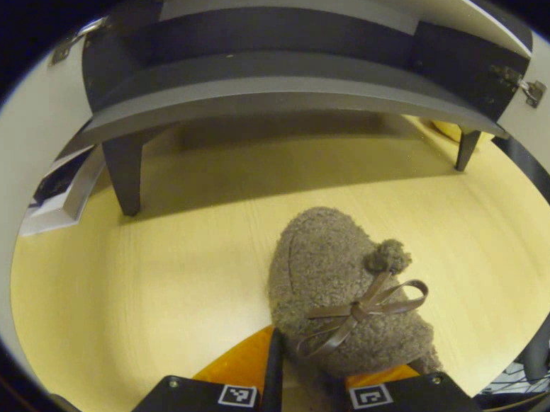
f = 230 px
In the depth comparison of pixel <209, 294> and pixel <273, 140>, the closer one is pixel <209, 294>.
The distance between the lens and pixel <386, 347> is 7.6 centimetres.
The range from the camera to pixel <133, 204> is 20.2 centimetres.
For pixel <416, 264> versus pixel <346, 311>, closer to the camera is pixel <346, 311>.
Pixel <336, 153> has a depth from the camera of 29.0 centimetres.
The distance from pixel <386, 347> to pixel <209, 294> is 13.8 centimetres.
